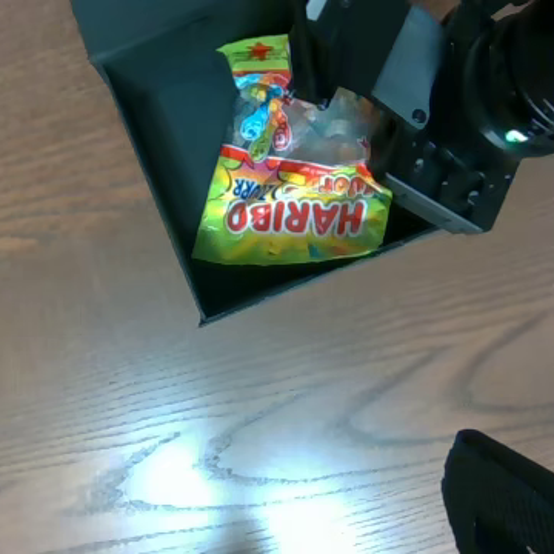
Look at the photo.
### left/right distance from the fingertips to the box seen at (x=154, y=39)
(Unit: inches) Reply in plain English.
The sideways correction needed to align the end effector with the box seen at (x=154, y=39) is 1.4 inches left.

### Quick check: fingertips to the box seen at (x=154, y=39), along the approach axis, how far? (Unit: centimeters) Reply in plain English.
The forward distance from the fingertips along the gripper's axis to the box seen at (x=154, y=39) is 27.4 centimeters.

